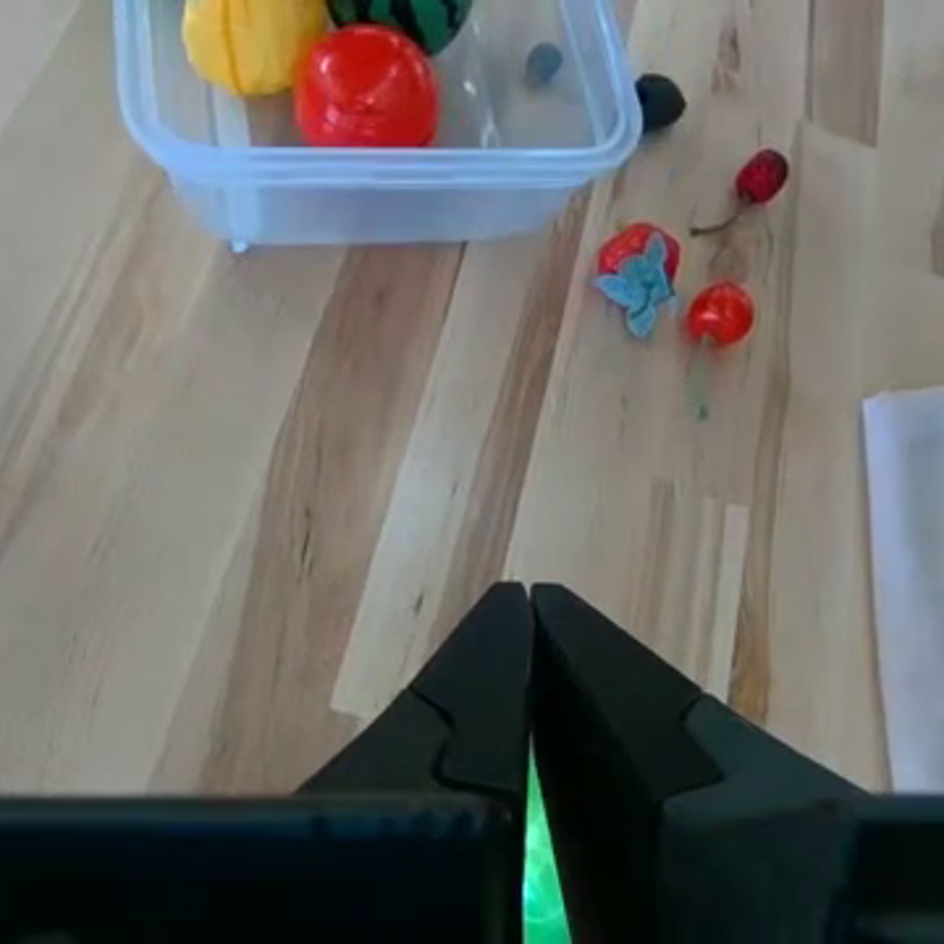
Tell me the horizontal and vertical moves to align the end effector with the red ball at (368, 74). (Unit: cm) Just the number. Positive means right and up.
-4.6, 8.8
What forward distance along the gripper's axis separates the fingertips from the red ball at (368, 74)? (Unit: cm) Just the number.
23.6
